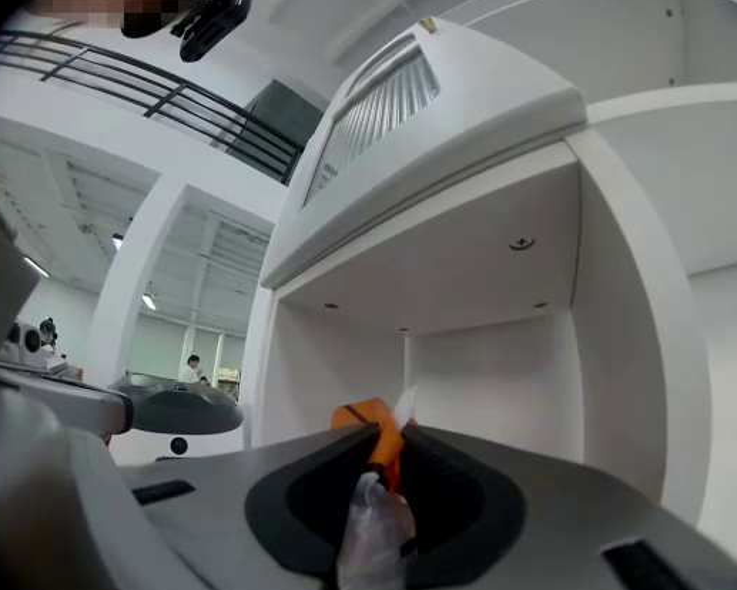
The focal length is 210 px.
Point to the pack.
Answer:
(385,443)

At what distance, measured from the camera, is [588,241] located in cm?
7.5

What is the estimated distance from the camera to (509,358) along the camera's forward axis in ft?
0.75

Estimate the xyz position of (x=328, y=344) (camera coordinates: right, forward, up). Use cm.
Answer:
(-4.8, 24.9, -5.7)

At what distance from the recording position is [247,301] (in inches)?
139.42

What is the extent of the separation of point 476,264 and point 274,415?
225 mm

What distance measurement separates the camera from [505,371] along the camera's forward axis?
0.23 metres

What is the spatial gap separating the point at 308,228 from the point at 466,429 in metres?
0.30

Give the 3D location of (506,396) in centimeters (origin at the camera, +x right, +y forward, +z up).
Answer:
(17.0, 21.6, -12.6)

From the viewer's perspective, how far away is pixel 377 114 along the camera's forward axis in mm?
174

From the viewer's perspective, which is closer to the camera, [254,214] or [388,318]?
[388,318]

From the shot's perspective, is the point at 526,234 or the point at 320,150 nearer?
the point at 526,234

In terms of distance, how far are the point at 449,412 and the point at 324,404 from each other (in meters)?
0.18

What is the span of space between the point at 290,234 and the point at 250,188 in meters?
1.86

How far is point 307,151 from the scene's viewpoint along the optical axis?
0.30 m

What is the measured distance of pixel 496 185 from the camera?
3.05 inches

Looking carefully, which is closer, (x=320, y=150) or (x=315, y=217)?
(x=315, y=217)

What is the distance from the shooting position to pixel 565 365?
0.17 m
